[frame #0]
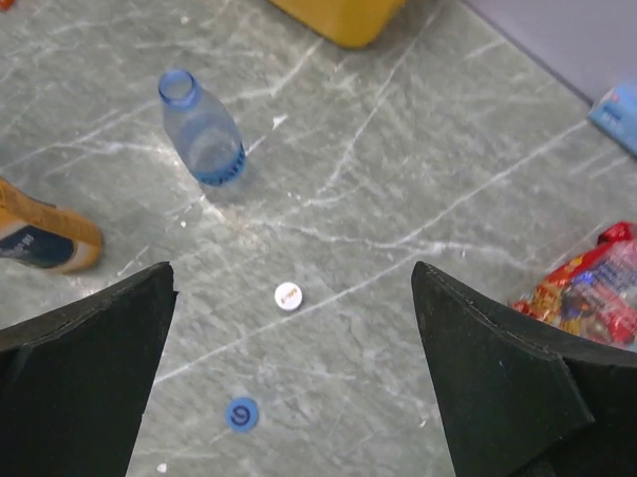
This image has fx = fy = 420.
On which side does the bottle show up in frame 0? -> left
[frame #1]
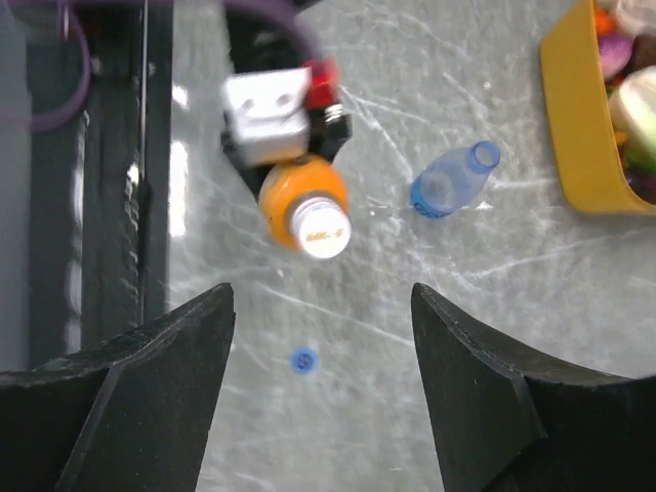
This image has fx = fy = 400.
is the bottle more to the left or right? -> right
